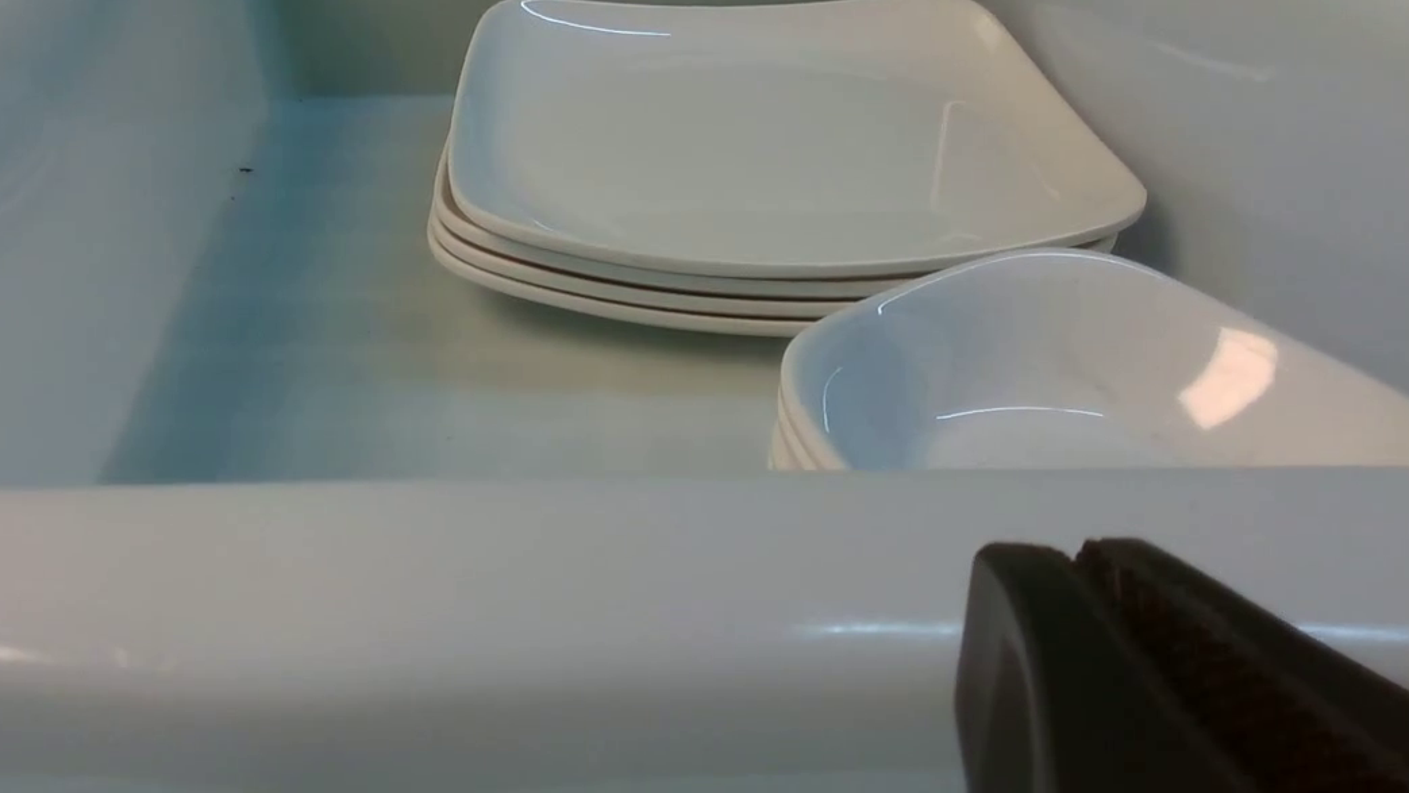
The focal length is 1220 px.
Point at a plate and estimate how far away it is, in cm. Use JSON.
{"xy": [796, 141], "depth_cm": 47.3}
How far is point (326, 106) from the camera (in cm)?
58.8
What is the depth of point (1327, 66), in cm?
33.4
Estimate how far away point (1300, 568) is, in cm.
13.2
